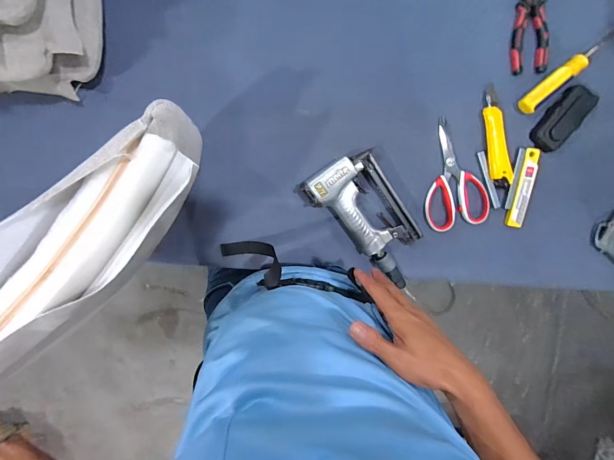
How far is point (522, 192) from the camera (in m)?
0.54
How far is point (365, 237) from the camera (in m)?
0.52
